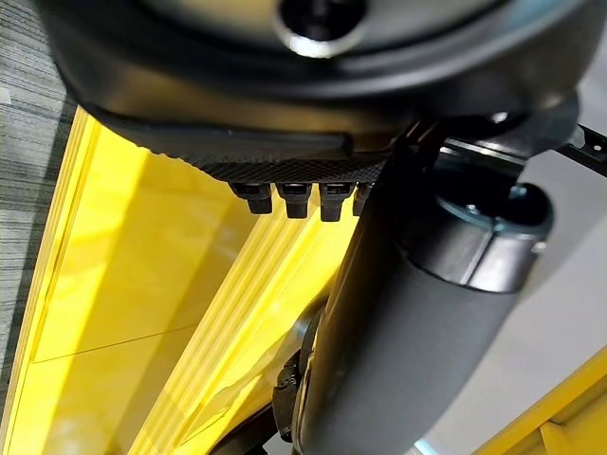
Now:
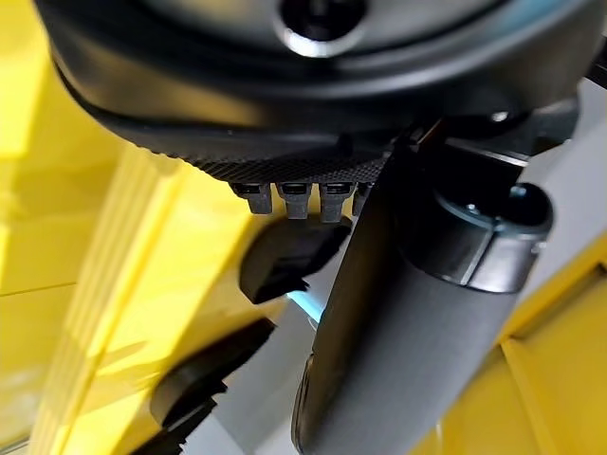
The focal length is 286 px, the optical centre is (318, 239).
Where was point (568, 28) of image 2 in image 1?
on the gripper
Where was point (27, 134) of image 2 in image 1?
[120, 229]
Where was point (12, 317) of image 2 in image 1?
[81, 373]
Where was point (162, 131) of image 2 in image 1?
on the gripper
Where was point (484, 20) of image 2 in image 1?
on the gripper
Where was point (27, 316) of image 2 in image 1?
[93, 371]
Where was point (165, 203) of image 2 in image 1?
[245, 333]
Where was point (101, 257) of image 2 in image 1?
[190, 366]
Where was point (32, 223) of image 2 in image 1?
[112, 295]
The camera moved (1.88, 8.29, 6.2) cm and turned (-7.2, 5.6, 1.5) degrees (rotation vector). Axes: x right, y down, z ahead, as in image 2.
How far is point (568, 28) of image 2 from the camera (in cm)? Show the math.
Same point in image 1: it moves with the camera, so can't triangulate
Depth by eye ≈ 3.6 cm
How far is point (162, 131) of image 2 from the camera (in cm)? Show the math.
Same point in image 1: it moves with the camera, so can't triangulate
Depth by eye ≈ 5.7 cm
